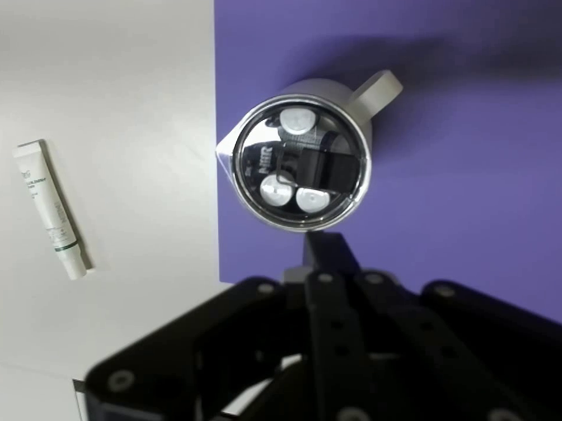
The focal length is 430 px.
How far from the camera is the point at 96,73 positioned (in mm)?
361

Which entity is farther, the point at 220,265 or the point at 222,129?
the point at 220,265

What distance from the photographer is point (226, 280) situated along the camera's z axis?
416 mm

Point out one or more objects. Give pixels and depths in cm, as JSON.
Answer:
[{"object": "round sliding lid", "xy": [258, 138], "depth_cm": 25.7}]

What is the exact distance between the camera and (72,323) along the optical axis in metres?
0.482

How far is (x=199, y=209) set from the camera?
1.288ft

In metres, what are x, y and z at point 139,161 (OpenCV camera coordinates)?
(-0.130, -0.045, 0.385)

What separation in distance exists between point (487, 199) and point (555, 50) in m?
0.108

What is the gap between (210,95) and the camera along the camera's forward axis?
13.77 inches

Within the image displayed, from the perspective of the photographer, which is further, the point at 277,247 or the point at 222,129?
the point at 277,247

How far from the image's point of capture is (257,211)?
0.273 m

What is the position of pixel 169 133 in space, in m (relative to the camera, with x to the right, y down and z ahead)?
(-0.098, -0.068, 0.369)

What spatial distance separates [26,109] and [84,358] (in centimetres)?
29.5

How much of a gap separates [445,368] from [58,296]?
19.00 inches

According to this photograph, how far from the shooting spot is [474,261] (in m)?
0.361

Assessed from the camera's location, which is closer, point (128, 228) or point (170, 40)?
point (170, 40)

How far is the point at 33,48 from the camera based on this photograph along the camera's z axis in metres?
0.363

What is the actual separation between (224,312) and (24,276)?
45.8cm
